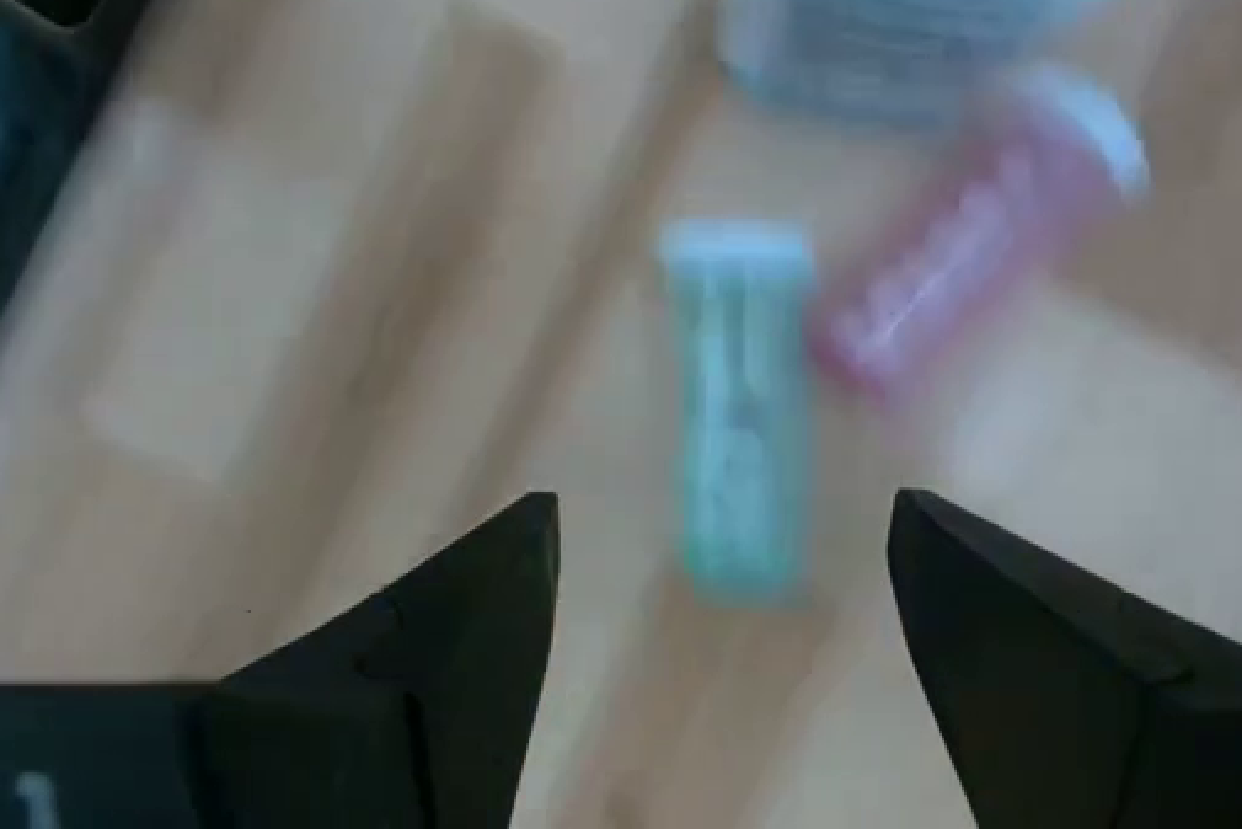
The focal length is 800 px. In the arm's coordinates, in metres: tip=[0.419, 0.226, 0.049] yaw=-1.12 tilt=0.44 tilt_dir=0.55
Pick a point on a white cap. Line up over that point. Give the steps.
White cap: at (1051, 82)
Where the gripper would land: (721, 507)
Error right in the picture ≈ 0.066 m
Error up in the picture ≈ 0.083 m
Picture right, in the arm's axes = (cos(yaw), sin(yaw)) = (cos(-1.12), sin(-1.12)) = (0.436, -0.900)
Picture up, in the arm's axes = (-sin(yaw), cos(yaw)) = (0.900, 0.436)
Move = error right × picture right + error up × picture up = 0.066 × (0.436, -0.900) + 0.083 × (0.900, 0.436) = (0.103, -0.023) m
Goal = tip + move = (0.419, 0.226) + (0.103, -0.023) = (0.522, 0.203) m
Length of the move = √(0.103² + (-0.023)²) = 0.106 m
Lined up to begin with (within 0.02 m)? 0.106 ≥ 0.02, so no
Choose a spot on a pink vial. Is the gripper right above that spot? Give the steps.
Pink vial: at (1046, 178)
Where the gripper would land: (721, 507)
Error right in the picture ≈ 0.064 m
Error up in the picture ≈ 0.063 m
Picture right, in the arm's axes = (cos(yaw), sin(yaw)) = (cos(-1.12), sin(-1.12)) = (0.436, -0.900)
Picture up, in the arm's axes = (-sin(yaw), cos(yaw)) = (0.900, 0.436)
Move = error right × picture right + error up × picture up = 0.064 × (0.436, -0.900) + 0.063 × (0.900, 0.436) = (0.085, -0.030) m
Goal = tip + move = (0.419, 0.226) + (0.085, -0.030) = (0.504, 0.196) m
Length of the move = √(0.085² + (-0.030)²) = 0.090 m
Lined up (within 0.02 m)? 0.090 ≥ 0.02, so no
